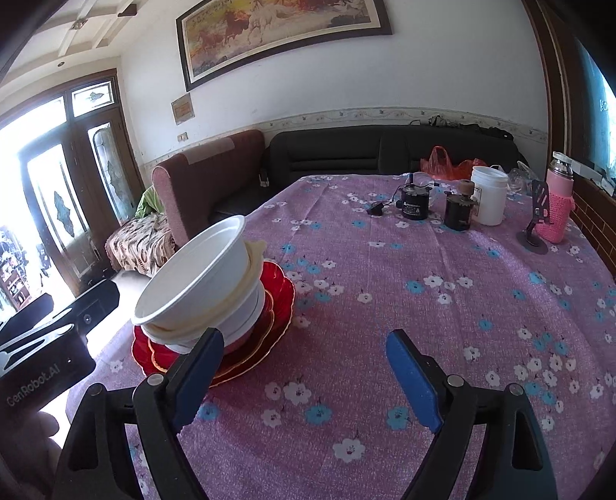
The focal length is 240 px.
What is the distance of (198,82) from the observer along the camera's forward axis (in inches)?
66.92

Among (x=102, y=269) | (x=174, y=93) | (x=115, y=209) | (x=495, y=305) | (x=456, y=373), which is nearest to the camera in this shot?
(x=456, y=373)

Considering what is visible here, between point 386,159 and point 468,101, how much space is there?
824 mm

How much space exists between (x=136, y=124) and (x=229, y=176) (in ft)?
7.244

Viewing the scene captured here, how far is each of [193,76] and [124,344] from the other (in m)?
2.493

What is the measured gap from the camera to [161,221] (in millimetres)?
1854

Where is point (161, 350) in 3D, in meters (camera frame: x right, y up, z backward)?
(-0.169, -0.113, -0.218)

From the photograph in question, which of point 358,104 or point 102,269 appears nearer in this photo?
point 358,104

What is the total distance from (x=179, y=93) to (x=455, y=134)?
8.326ft

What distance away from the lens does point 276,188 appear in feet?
5.349

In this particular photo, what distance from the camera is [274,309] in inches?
9.97

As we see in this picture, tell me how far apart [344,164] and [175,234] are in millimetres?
1182

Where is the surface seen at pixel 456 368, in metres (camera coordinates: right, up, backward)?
(0.147, -0.113, -0.177)

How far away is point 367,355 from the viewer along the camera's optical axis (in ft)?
0.709

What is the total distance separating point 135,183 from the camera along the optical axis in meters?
2.539

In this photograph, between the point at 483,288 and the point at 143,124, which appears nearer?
the point at 483,288

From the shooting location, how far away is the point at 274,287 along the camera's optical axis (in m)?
0.277

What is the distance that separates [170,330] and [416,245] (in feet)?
1.172

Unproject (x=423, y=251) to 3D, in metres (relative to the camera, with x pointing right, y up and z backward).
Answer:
(0.181, 0.000, -0.342)

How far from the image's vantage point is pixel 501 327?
19.9 cm

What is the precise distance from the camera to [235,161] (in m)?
1.548

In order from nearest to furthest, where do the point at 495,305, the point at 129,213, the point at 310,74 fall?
the point at 495,305 < the point at 310,74 < the point at 129,213

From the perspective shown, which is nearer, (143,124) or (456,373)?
(456,373)
